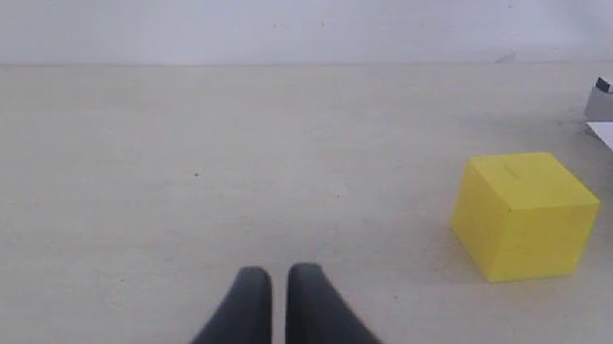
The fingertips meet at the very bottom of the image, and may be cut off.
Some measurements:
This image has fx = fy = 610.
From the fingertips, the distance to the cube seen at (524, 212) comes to 28.3 centimeters.
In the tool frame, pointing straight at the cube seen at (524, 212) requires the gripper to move down.
